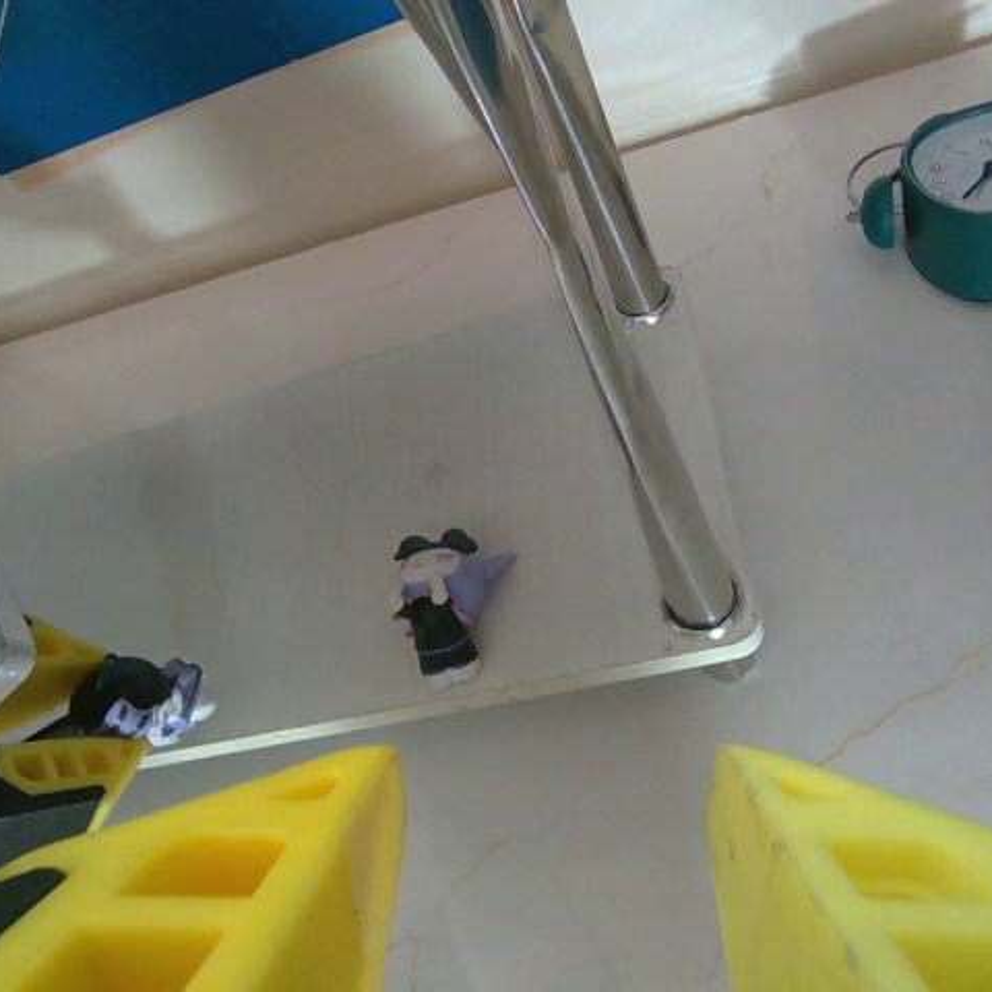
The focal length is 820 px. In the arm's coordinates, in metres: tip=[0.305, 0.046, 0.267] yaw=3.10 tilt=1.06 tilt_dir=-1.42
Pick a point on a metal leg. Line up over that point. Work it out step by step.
Metal leg: pixel (612, 331)
Where the gripper would land: (779, 939)
Offset right in the picture ≈ 0.001 m
Offset up in the picture ≈ 0.104 m
Picture right, in the arm's axes = (cos(yaw), sin(yaw)) = (cos(3.10), sin(3.10)) = (-0.999, 0.042)
Picture up, in the arm's axes = (-sin(yaw), cos(yaw)) = (-0.042, -0.999)
Move = offset right × picture right + offset up × picture up = 0.001 × (-0.999, 0.042) + 0.104 × (-0.042, -0.999) = (-0.005, -0.104) m
Goal = tip + move = (0.305, 0.046) + (-0.005, -0.104) = (0.300, -0.058) m
Length of the move = √((-0.005)² + (-0.104)²) = 0.104 m
Lined up before the move (within 0.02 m)? 0.104 ≥ 0.02, so no
